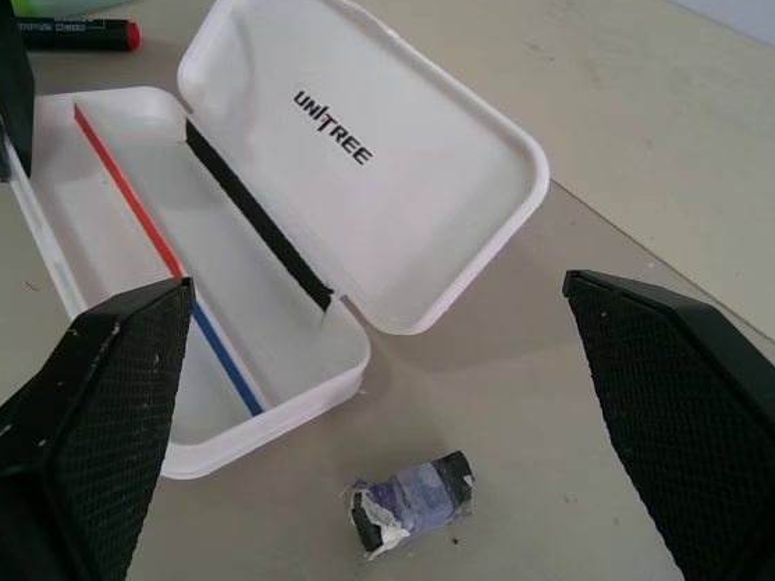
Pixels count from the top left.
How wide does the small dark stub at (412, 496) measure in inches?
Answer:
0.8 in
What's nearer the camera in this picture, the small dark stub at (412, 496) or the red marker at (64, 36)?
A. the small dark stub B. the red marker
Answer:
A. the small dark stub
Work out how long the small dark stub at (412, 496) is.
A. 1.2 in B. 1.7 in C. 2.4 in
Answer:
B. 1.7 in
